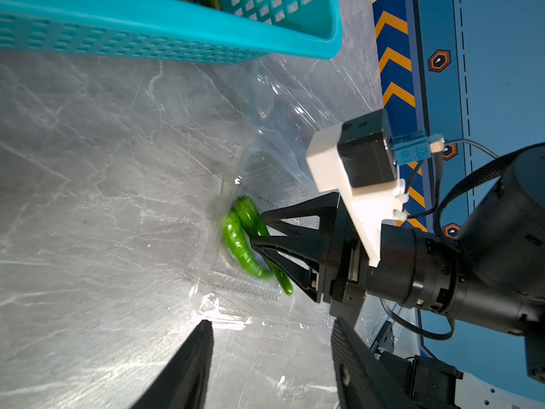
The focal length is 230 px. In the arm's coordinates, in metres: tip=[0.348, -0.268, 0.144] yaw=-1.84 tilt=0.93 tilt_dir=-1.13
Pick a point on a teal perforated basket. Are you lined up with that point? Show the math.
Teal perforated basket: at (176, 30)
Spot straight below the gripper: (161, 278)
Gap right in the picture ≈ -0.037 m (as if seen from straight overhead; perspective puts the point's pixel right of the landing spot)
Gap up in the picture ≈ 0.114 m
Picture right, in the arm's axes = (cos(yaw), sin(yaw)) = (cos(-1.84), sin(-1.84)) = (-0.266, -0.964)
Picture up, in the arm's axes = (-sin(yaw), cos(yaw)) = (0.964, -0.266)
Move = gap right · picture right + gap up · picture up = -0.037 · (-0.266, -0.964) + 0.114 · (0.964, -0.266) = (0.120, 0.005) m
New position = tip + move = (0.348, -0.268) + (0.120, 0.005) = (0.468, -0.263) m
Length of the move = √(0.120² + 0.005²) = 0.120 m
Lined up (within 0.02 m)? 0.120 ≥ 0.02, so no
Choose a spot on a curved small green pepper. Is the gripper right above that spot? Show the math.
Curved small green pepper: at (232, 233)
Spot straight below the gripper: (161, 278)
Gap right in the picture ≈ 0.059 m
Gap up in the picture ≈ 0.032 m
Picture right, in the arm's axes = (cos(yaw), sin(yaw)) = (cos(-1.84), sin(-1.84)) = (-0.266, -0.964)
Picture up, in the arm's axes = (-sin(yaw), cos(yaw)) = (0.964, -0.266)
Move = gap right · picture right + gap up · picture up = 0.059 · (-0.266, -0.964) + 0.032 · (0.964, -0.266) = (0.015, -0.065) m
New position = tip + move = (0.348, -0.268) + (0.015, -0.065) = (0.363, -0.333) m
Length of the move = √(0.015² + (-0.065)²) = 0.067 m
Lined up (within 0.02 m)? 0.067 ≥ 0.02, so no
